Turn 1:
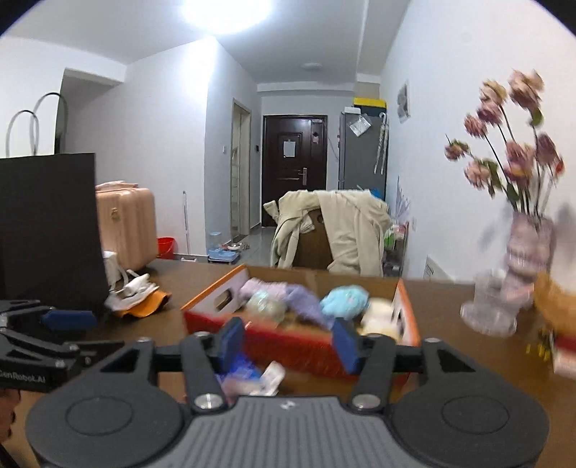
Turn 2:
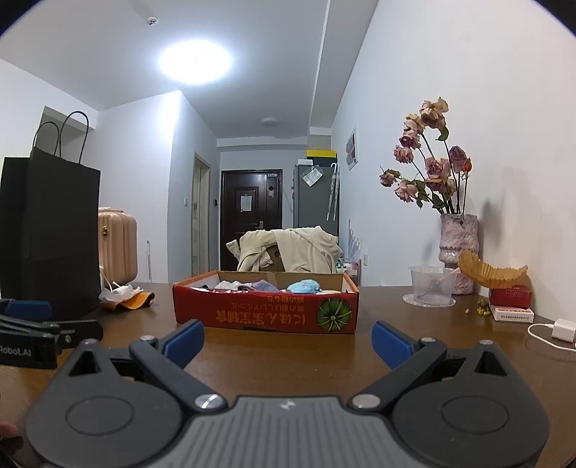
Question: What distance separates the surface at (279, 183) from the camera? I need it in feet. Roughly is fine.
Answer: 16 ft

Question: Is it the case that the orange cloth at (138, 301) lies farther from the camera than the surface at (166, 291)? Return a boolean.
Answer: false

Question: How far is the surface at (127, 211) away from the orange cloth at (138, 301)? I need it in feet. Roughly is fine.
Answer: 9 ft

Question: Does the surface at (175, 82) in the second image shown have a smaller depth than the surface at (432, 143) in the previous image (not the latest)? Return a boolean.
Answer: false

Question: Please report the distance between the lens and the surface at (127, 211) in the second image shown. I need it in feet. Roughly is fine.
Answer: 9 ft

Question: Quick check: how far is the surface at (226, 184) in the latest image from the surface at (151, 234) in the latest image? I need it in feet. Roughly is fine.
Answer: 8 ft

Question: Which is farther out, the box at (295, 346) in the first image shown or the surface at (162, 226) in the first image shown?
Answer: the surface at (162, 226) in the first image shown

